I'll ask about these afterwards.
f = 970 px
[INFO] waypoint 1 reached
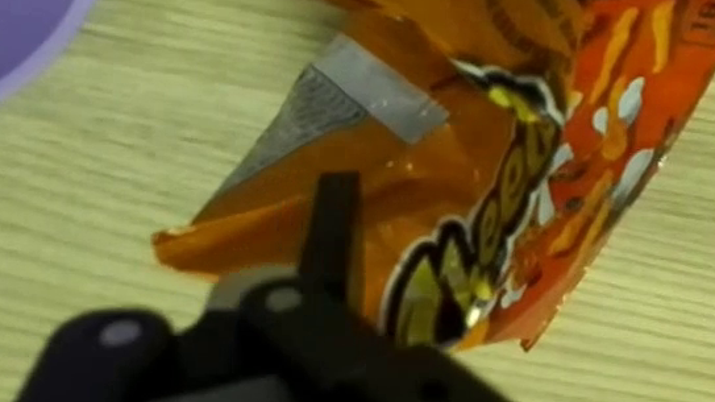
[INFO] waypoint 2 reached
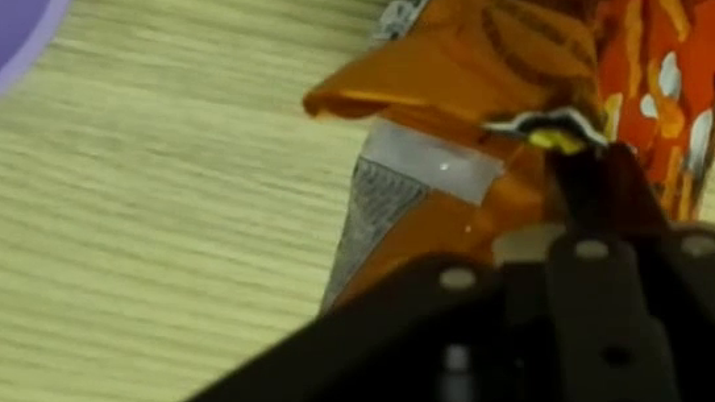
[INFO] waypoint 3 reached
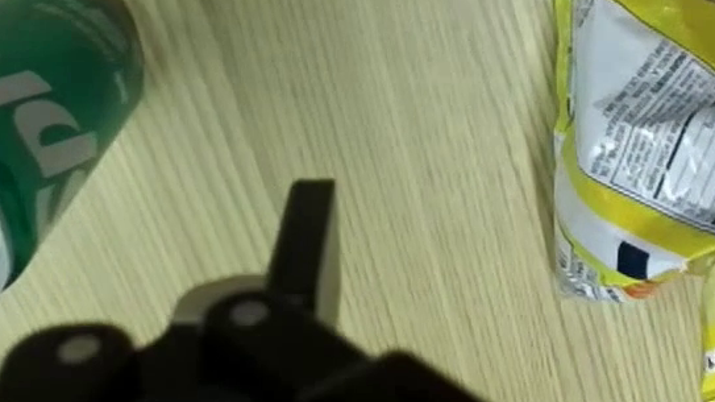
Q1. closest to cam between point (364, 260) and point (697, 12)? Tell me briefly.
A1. Between point (364, 260) and point (697, 12), the one that comes first in depth is point (697, 12).

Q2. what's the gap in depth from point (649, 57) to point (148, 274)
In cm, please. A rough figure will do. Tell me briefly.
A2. Subtracting the depth of point (649, 57) from that of point (148, 274) gives 10 centimetres.

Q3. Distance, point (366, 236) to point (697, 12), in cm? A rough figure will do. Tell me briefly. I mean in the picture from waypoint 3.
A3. In the real scene, point (366, 236) and point (697, 12) are separated by 14 centimetres, point to point.

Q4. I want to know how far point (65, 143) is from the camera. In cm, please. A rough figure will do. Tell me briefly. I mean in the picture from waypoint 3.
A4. Relative to the camera, point (65, 143) sits at a depth of 26 centimetres.

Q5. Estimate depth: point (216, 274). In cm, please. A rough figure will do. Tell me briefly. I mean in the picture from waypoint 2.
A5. The camera is separated from point (216, 274) by 25 centimetres.

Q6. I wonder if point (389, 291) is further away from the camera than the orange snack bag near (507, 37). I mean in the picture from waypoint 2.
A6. no

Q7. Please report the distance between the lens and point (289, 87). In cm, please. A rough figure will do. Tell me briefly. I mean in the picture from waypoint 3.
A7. Point (289, 87) lies at roughly 32 centimetres from the camera.

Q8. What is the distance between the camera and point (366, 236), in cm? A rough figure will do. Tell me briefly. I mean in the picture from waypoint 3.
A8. Seen from the camera, point (366, 236) lies at a depth of 34 centimetres.

